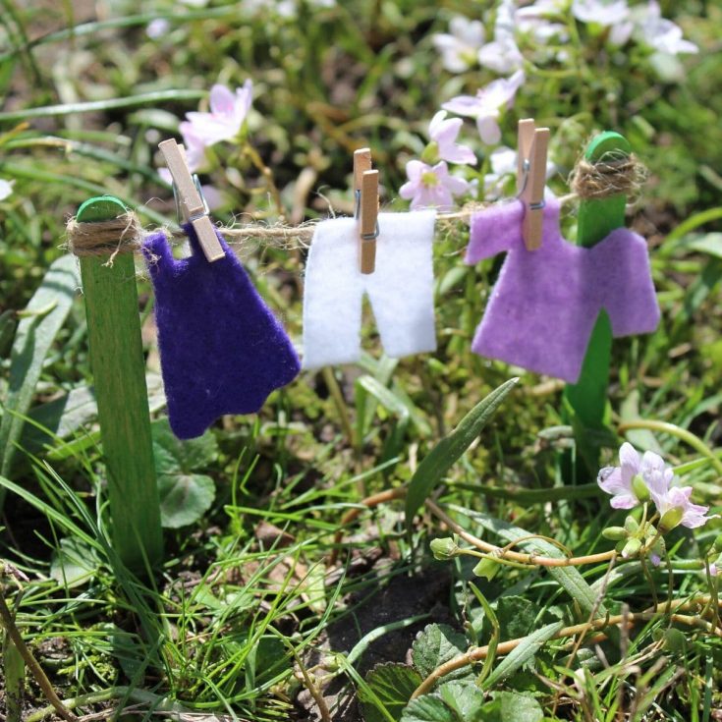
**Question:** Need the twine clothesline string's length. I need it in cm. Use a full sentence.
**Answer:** At its longest, the twine clothesline string measures roughly 10.6 cm.

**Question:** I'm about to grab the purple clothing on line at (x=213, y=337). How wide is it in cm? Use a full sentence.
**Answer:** The purple clothing on line at (x=213, y=337) is roughly 2.2 cm across.

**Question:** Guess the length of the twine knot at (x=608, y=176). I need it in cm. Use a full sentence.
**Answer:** Measured along its longest side, the twine knot at (x=608, y=176) is about 1.5 cm.

